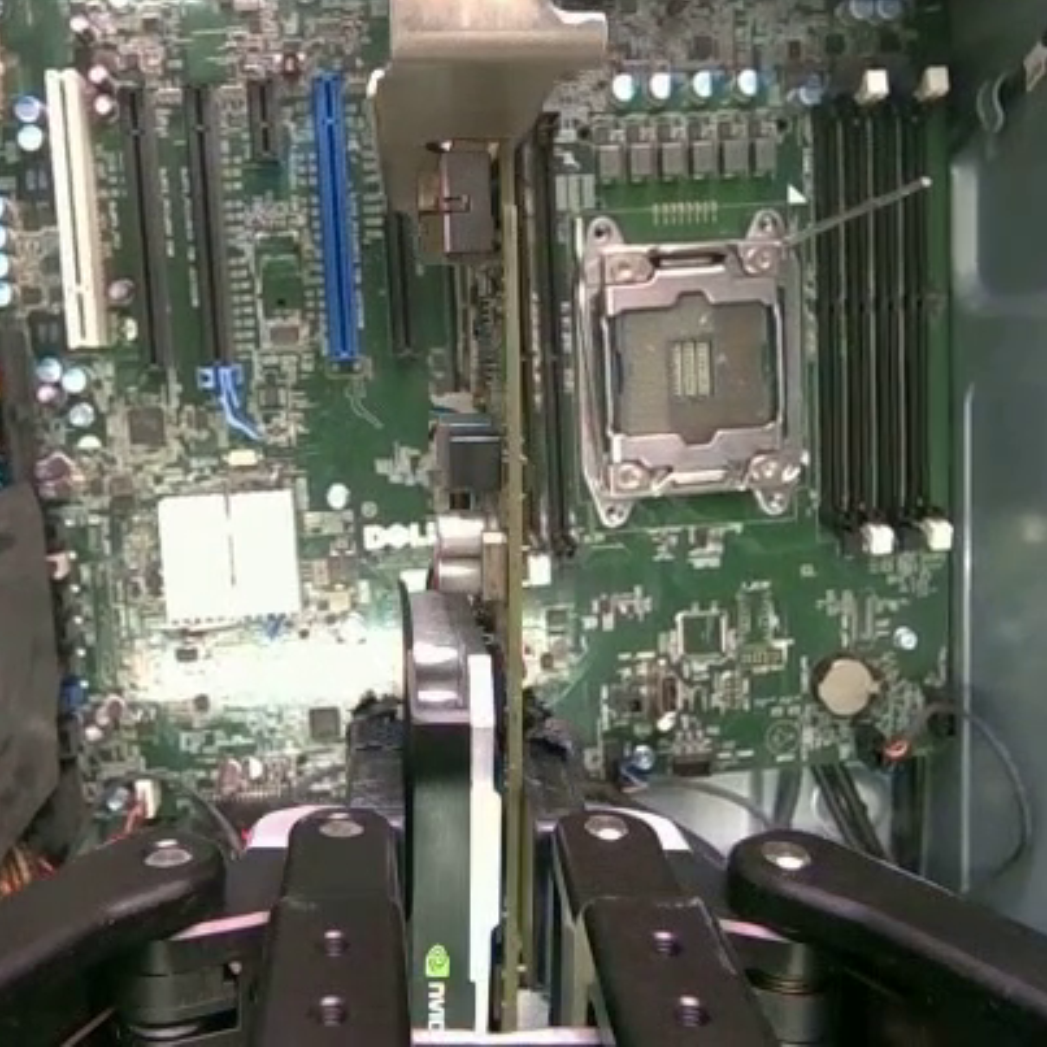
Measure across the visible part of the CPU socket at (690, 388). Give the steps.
True span ~ 8.3 cm
Edge pixels: (686, 245), (694, 494)
Apparent span = sqrt((694 - 686)**2 + (494 - 245)**2) = 249 px
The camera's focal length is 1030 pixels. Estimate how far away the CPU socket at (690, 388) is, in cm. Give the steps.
Depth = focal length * true span / apparent span = 1030 * 8.3 / 249 = 34.3 cm
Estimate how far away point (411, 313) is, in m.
0.336
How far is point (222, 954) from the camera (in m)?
0.093
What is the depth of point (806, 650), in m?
0.356
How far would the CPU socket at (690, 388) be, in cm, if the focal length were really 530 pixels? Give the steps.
Depth = focal length * true span / apparent span = 530 * 8.3 / 249 = 17.7 cm
